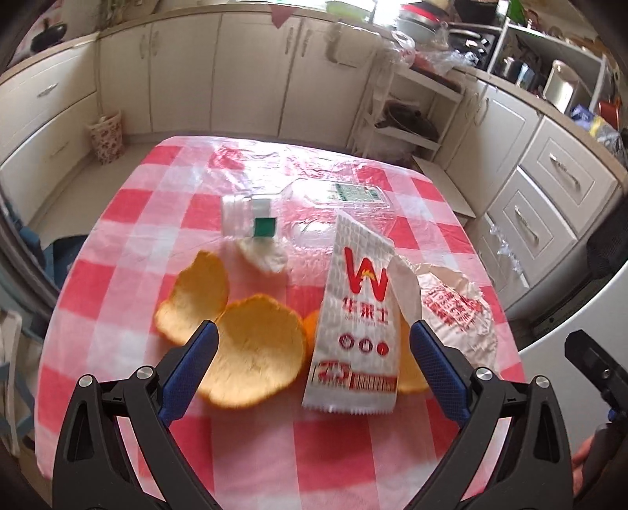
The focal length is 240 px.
Seen from the camera, the spot at pixel [443, 418] lies at a depth of 146 millimeters.
Seen from the camera, the spot at pixel [218, 293] lies at a depth of 168 millimeters.
Seen from the camera, the spot at pixel [408, 327] lies at a depth of 162 millimeters.
Seen from the camera, the spot at pixel [206, 206] lies at a depth of 242 millimeters.
Seen from the camera, the spot at pixel [249, 173] lies at a depth of 296 millimeters.
Seen from the camera, the spot at pixel [221, 352] lies at a depth of 146 millimeters.
The spot at pixel [340, 427] is at a depth of 136 millimeters.
The actual distance between the spot at pixel [340, 427] and the spot at pixel [218, 293] is close to 132 millimeters.
